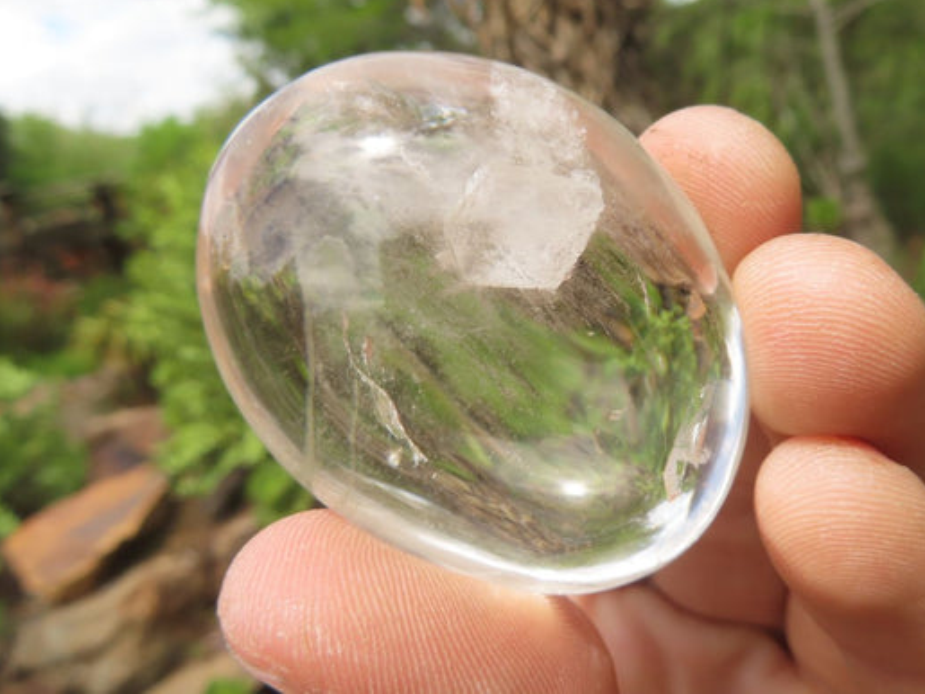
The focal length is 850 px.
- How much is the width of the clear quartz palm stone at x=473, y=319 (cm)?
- The real-world width of the clear quartz palm stone at x=473, y=319 is close to 4.5 cm.
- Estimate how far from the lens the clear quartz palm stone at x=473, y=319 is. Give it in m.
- The clear quartz palm stone at x=473, y=319 lies at roughly 0.078 m from the camera.
